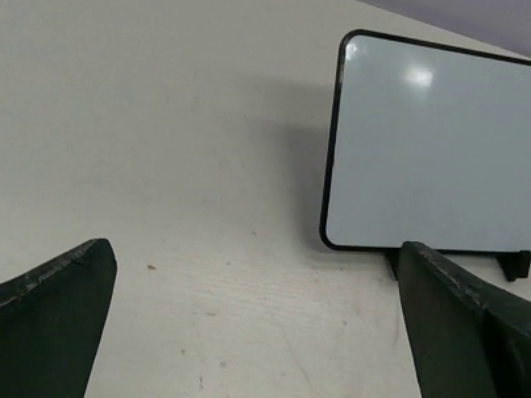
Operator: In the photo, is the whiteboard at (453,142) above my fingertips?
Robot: Yes.
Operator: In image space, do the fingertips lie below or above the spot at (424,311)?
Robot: Above.
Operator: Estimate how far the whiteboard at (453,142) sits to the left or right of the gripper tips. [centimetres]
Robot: Right by 18.8 centimetres.
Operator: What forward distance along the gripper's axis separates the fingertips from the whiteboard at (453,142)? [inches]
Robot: About 11.5 inches.
